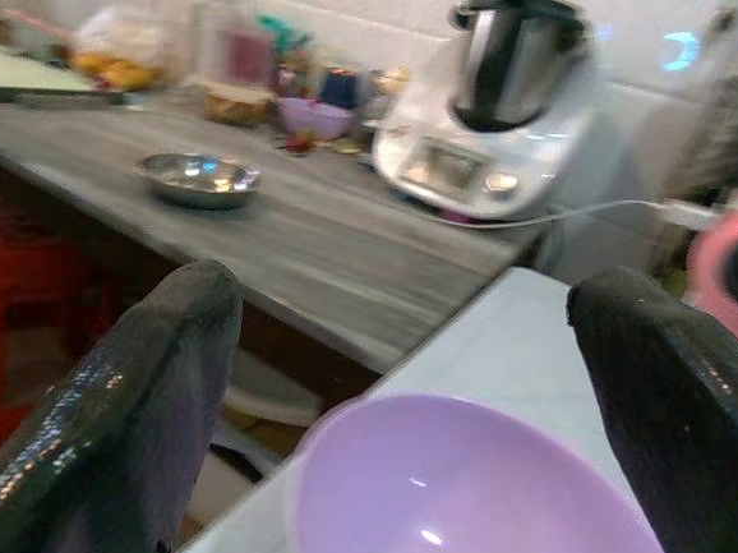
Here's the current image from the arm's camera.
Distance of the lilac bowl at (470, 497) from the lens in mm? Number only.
258

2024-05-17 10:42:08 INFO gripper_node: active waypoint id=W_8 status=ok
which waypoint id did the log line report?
The log reported waypoint id W_8.

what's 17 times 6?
It's 102.

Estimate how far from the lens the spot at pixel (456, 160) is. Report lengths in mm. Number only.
829

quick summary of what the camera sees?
Two dark gripper fingers over a light purple bowl on a white surface, with a grey wood-look counter behind holding a metal bowl, a white kitchen appliance and assorted clutter.

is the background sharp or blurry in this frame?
Blurry.

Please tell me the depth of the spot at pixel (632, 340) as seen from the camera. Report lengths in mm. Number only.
79

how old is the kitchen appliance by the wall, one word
Unknown

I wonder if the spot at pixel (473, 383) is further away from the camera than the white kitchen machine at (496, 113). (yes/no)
No.

